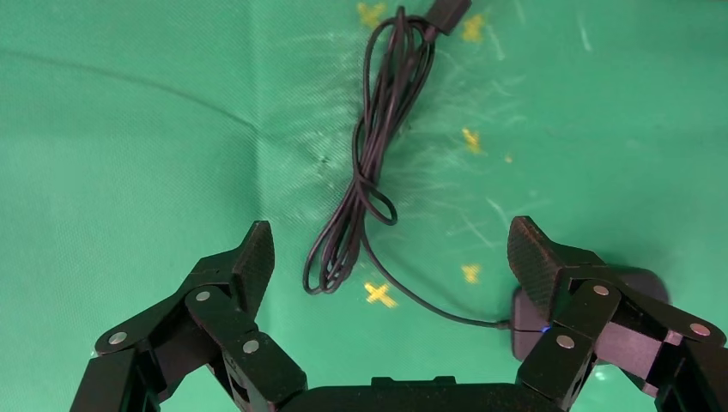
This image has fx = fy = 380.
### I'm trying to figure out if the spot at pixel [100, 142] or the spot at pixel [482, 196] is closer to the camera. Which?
the spot at pixel [100, 142]

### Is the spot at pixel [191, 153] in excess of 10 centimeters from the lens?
yes

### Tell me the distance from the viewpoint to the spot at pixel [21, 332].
16.7 centimeters

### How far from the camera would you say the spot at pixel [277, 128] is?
17.8 centimeters

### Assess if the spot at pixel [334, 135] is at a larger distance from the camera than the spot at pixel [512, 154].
no

